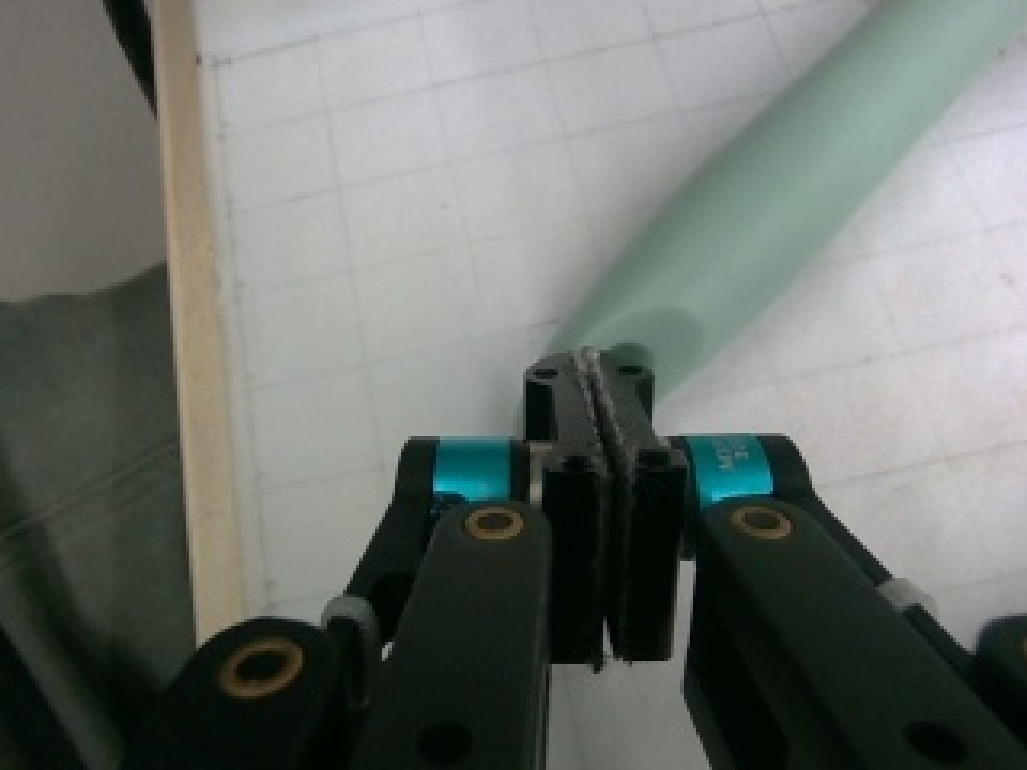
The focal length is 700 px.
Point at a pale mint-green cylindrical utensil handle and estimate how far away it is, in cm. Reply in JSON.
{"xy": [768, 200], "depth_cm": 12.1}
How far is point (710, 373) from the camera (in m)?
0.13
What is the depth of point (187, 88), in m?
0.16
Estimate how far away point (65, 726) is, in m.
0.19
